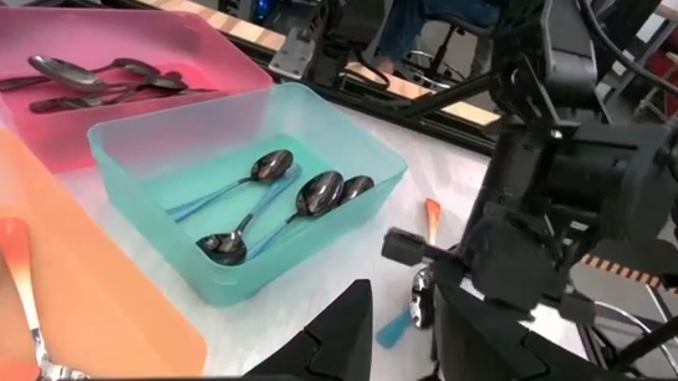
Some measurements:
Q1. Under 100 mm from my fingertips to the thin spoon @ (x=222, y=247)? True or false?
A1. False.

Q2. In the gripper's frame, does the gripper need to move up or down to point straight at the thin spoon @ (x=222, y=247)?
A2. down

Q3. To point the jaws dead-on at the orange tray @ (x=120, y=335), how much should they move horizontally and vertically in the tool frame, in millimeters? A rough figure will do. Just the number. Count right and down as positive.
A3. (-185, +113)

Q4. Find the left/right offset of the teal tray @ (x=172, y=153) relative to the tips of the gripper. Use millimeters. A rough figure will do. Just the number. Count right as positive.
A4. -205

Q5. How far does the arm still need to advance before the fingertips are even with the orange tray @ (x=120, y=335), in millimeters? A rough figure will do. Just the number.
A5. 143

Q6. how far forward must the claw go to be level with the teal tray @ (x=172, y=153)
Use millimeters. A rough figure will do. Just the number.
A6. 304

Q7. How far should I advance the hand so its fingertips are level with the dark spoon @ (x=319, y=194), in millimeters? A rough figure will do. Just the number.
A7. 314

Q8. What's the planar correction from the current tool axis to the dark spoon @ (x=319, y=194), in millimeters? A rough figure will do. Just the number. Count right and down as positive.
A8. (-61, +57)

